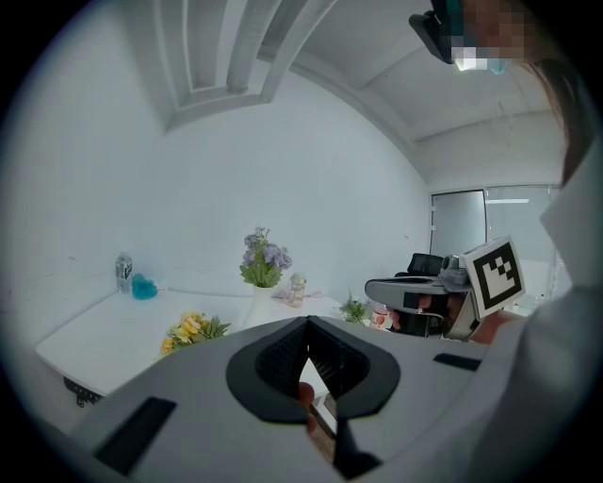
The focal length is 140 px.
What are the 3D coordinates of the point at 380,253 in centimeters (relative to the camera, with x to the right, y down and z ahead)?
(72.5, 9.2, 125.8)

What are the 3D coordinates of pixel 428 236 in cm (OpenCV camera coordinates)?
(202.6, -12.0, 188.7)

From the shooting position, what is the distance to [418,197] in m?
1.69

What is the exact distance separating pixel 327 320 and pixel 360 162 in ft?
4.41

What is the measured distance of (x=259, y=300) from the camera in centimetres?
35.8

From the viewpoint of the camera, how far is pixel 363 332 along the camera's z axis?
77mm

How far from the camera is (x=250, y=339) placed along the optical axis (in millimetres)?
70

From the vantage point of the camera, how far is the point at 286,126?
78.5cm

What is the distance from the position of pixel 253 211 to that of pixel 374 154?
128.4 centimetres

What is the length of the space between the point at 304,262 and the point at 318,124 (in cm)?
103.7

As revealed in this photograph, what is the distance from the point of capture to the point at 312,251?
914 mm

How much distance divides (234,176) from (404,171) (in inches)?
76.41

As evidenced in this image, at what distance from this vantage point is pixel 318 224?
928 mm

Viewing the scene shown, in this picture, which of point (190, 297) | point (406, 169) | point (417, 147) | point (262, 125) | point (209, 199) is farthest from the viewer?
point (417, 147)

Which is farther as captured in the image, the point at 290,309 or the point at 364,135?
the point at 364,135

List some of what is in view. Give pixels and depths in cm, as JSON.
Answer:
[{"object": "purple flowers", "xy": [264, 257], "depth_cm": 35.2}]

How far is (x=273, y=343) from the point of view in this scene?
0.07 metres
